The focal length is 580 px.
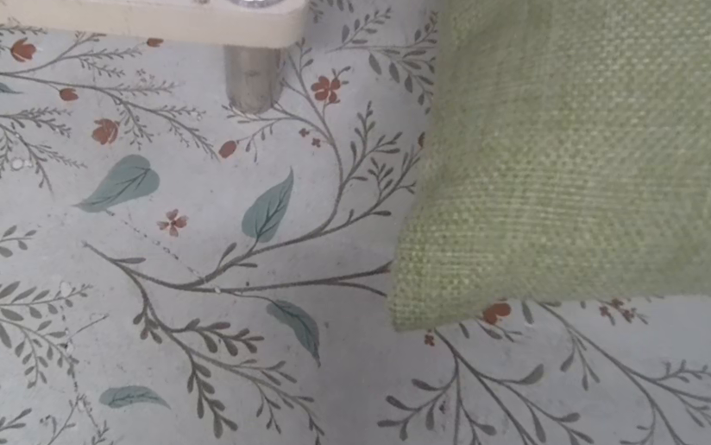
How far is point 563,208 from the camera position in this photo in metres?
0.152

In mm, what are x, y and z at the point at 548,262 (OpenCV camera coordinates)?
(46, 9, 157)

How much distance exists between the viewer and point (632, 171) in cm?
15.1

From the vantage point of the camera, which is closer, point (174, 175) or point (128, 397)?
point (128, 397)

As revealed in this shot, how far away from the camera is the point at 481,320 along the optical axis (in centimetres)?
23.3

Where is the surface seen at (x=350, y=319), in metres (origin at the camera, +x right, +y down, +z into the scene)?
(-0.004, 0.034, 0.224)

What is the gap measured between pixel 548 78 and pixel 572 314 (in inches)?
4.36

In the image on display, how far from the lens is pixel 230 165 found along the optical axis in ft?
0.782

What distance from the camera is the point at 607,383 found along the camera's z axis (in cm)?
23.3

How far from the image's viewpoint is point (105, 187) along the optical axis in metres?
0.224

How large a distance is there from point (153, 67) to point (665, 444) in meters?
0.242

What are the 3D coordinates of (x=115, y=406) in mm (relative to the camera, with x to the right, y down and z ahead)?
(-86, 61, 195)

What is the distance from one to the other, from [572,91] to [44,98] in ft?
0.670

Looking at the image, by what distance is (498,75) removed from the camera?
16.6 centimetres

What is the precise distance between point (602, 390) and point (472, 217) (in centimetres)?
11.3

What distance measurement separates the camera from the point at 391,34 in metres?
0.278

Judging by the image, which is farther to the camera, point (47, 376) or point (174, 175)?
point (174, 175)

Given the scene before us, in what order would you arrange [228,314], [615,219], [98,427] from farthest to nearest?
[228,314] → [98,427] → [615,219]

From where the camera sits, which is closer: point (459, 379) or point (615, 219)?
point (615, 219)

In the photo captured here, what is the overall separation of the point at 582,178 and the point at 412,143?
113mm

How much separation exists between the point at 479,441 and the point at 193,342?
0.107 meters

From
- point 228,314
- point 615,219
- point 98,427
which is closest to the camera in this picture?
point 615,219

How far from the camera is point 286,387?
20.9cm
